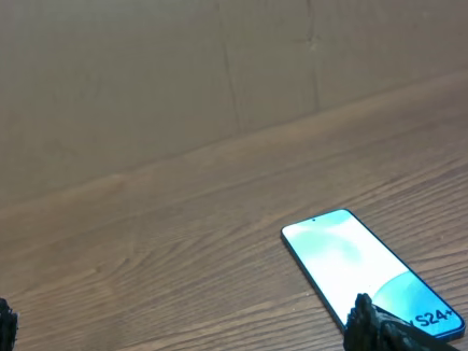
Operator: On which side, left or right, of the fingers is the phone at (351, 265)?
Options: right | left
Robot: right
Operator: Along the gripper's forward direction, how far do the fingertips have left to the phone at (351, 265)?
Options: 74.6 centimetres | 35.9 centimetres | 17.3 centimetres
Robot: 17.3 centimetres
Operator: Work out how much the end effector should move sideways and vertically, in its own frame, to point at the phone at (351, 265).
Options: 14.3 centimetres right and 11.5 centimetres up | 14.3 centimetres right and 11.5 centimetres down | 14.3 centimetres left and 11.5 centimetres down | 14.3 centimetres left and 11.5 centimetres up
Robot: 14.3 centimetres right and 11.5 centimetres down
